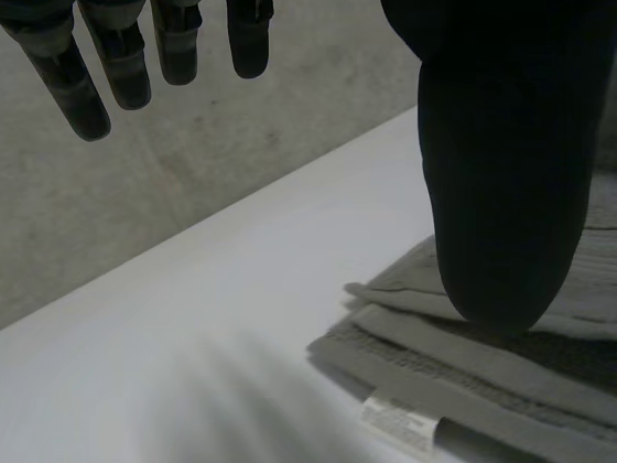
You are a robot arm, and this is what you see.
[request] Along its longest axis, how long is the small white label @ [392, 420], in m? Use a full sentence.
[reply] The span of the small white label @ [392, 420] along its longest direction is 0.054 metres.
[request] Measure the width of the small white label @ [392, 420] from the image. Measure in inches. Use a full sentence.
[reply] The small white label @ [392, 420] is approximately 1.2 inches in width.
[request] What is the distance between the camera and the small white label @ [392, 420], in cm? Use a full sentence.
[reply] The range from the camera to the small white label @ [392, 420] is 31.8 centimetres.
